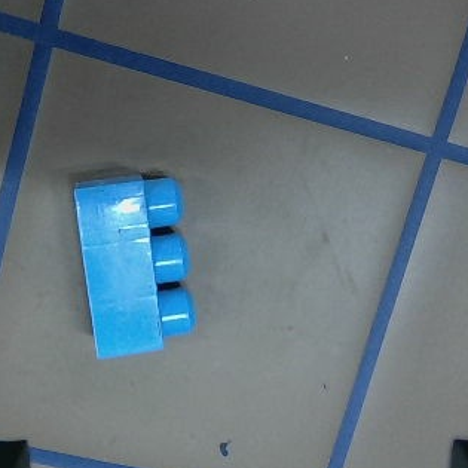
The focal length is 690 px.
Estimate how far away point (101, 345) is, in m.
0.378
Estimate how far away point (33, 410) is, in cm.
41.1
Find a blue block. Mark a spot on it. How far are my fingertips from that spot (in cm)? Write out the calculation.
Where the fingertips would meet: at (244, 455), depth ≈ 16.0 cm
Blue block: at (130, 257), depth ≈ 37.2 cm
Forward = object depth - fingertip depth = 37.2 - 16.0 = 21.2 cm
Right of the fingertips ≈ -4.5 cm
Down from the fingertips ≈ -3.0 cm
Total distance = √(forward² + right² + down²) = √(21.2² + (-4.5)² + (-3.0)²) = 21.9 cm
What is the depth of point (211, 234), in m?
0.407
